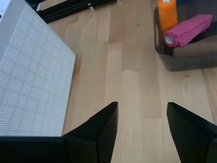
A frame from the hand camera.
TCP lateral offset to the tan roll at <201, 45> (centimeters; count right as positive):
14.3
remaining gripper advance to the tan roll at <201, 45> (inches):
8.6
